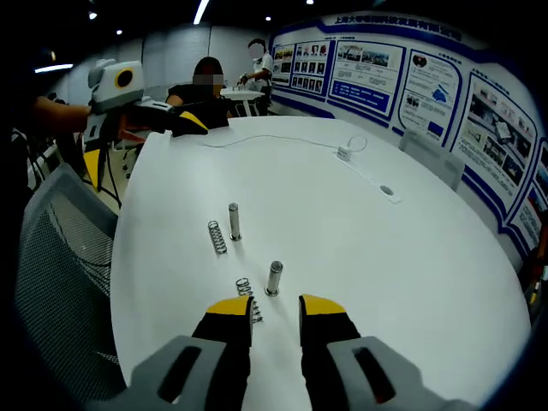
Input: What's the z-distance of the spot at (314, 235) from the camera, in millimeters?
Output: about 267 mm
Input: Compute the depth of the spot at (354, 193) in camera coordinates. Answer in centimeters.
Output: about 37.1 cm
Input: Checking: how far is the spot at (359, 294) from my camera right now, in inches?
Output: about 7.8 in
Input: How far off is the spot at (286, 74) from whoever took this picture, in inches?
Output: about 122.1 in
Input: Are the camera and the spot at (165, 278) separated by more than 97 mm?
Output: yes
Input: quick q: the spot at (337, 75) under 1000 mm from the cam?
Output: no
